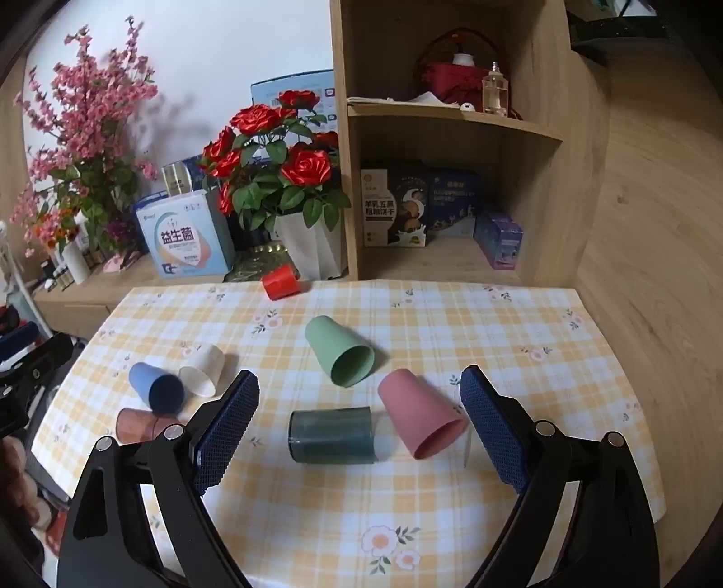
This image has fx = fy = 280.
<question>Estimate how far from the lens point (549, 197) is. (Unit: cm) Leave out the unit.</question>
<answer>44.7</answer>
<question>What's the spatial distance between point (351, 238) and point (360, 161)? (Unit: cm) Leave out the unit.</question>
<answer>28.1</answer>
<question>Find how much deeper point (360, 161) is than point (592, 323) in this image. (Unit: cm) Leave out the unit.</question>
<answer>22.4</answer>
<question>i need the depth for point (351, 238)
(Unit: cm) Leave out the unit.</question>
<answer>52.8</answer>
